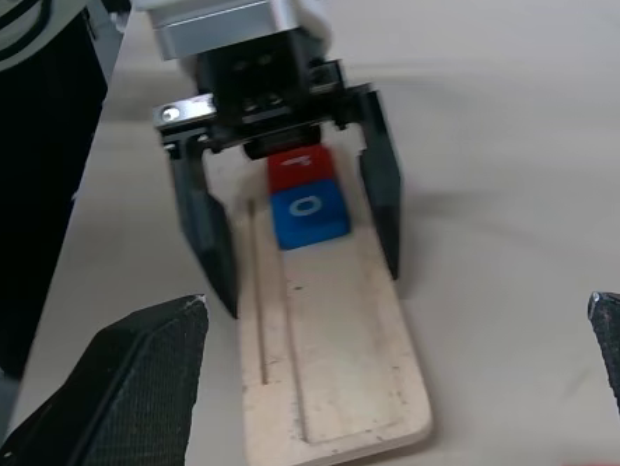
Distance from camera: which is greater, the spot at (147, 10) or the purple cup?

I can't tell, because I don't see any purple cup.

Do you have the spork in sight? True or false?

false

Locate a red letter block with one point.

(291, 171)

